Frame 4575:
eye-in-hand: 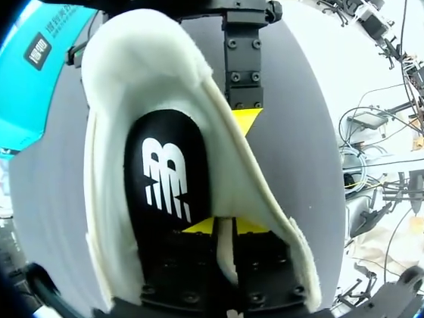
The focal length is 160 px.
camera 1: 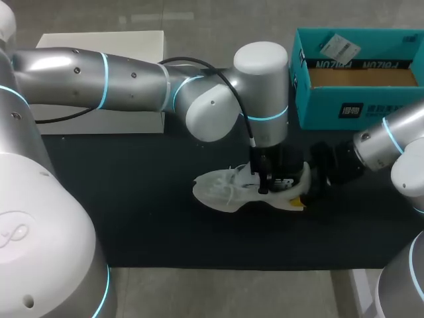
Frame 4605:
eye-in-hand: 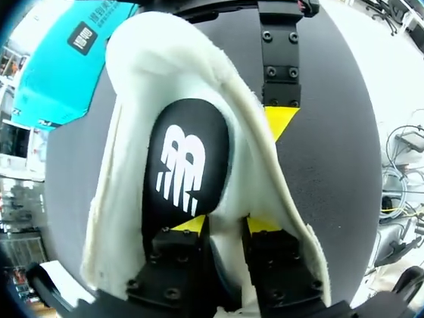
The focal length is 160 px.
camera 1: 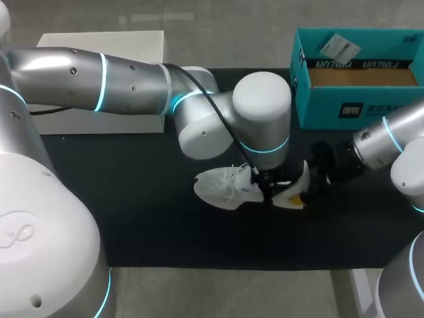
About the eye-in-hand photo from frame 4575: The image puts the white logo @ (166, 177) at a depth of 11.1 cm.
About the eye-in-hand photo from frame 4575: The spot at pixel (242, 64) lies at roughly 7.9 cm from the camera.
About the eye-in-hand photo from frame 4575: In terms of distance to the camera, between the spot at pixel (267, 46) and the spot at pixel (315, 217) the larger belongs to the spot at pixel (267, 46).
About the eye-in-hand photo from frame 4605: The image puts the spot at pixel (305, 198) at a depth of 11.7 cm.
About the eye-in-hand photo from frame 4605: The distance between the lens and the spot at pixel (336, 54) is 11.8 cm.
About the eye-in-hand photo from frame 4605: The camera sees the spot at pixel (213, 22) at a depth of 16.3 cm.
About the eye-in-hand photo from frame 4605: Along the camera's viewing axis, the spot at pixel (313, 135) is 12.0 cm out.
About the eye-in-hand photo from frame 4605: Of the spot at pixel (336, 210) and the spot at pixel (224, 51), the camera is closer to the spot at pixel (336, 210).
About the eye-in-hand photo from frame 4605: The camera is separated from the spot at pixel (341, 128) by 11.3 cm.
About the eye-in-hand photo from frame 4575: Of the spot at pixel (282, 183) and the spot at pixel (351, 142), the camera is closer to the spot at pixel (282, 183).
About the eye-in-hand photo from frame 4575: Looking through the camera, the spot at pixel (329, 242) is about 13.4 cm away.
